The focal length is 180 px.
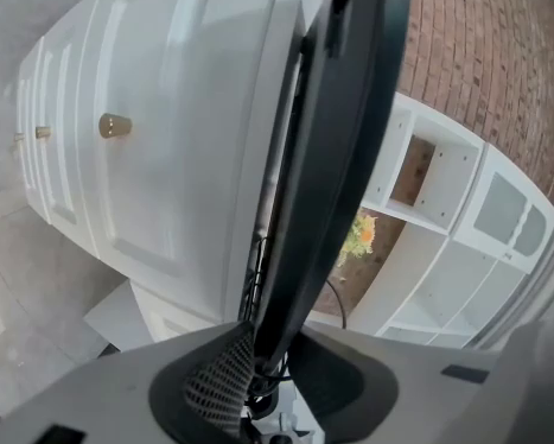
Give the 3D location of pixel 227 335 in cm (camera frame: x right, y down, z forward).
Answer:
(-2.6, 5.9, 8.2)

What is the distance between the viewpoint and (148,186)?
0.14 meters

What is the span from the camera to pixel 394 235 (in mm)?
749

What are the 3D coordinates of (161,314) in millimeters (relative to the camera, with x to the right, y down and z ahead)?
(-162, 130, 208)

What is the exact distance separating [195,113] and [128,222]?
0.443 ft

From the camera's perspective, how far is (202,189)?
12.7cm

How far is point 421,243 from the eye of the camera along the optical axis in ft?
1.73

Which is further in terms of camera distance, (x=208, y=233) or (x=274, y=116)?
(x=208, y=233)

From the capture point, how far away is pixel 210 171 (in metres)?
0.12

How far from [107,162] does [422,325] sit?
1009 millimetres

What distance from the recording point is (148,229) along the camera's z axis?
15.3cm

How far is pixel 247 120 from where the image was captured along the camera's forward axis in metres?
0.10

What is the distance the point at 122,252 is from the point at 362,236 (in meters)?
0.53

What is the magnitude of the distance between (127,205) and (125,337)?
0.79m

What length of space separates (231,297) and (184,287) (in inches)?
2.15

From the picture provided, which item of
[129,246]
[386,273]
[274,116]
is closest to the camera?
[274,116]

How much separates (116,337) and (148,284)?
28.60 inches

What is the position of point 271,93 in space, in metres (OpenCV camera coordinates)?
(-0.003, -0.079, 0.097)

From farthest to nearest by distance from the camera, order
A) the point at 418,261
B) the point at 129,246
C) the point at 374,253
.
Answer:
the point at 374,253 > the point at 418,261 > the point at 129,246

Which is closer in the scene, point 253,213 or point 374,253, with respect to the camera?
point 253,213

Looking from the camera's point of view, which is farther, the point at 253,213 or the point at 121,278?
the point at 121,278

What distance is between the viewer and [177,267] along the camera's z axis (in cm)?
16.3

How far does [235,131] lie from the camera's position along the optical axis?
0.354ft
